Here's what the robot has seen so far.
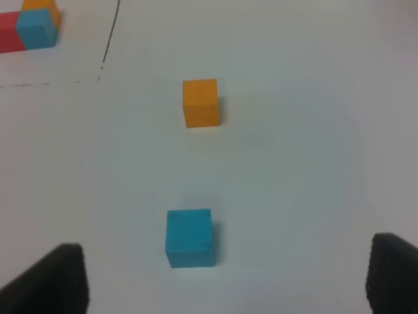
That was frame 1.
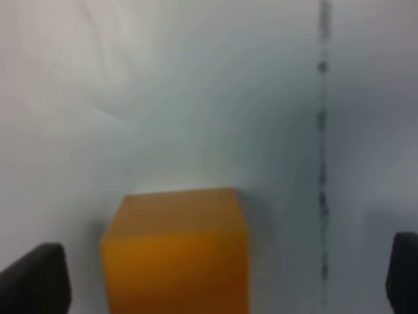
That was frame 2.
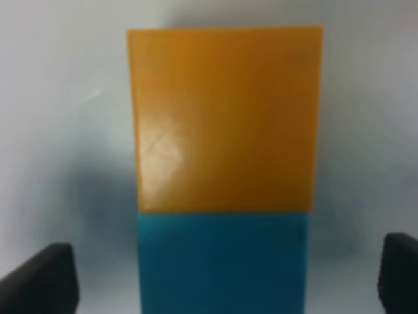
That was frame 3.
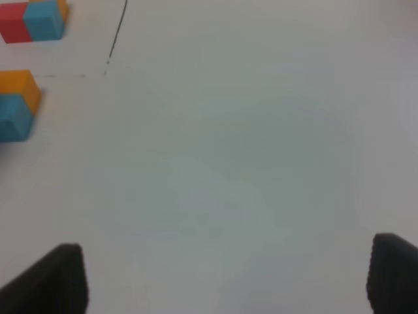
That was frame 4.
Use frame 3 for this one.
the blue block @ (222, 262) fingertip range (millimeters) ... 17
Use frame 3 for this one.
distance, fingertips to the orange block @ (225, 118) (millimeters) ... 47
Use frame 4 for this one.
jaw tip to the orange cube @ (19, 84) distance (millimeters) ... 380
